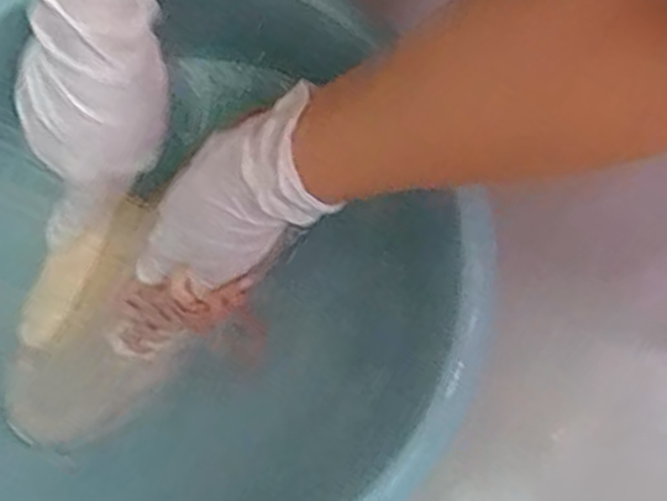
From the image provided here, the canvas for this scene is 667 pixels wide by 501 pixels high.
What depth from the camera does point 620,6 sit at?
9.71 inches

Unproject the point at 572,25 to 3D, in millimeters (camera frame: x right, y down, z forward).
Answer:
(79, -75, 261)

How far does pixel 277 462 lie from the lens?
1.561 ft

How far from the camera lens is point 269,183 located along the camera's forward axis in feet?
1.195

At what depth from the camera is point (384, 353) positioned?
0.483 metres

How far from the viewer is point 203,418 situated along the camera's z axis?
488mm

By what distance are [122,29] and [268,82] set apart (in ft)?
0.532

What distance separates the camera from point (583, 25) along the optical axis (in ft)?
0.847

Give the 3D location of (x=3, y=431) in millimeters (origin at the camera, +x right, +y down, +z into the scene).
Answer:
(-191, 102, 464)

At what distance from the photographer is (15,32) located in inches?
16.77

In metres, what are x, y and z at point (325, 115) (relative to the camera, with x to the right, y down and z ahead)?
(-0.004, -0.060, 0.346)

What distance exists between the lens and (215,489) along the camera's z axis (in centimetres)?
47.2

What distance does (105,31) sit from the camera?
0.359m
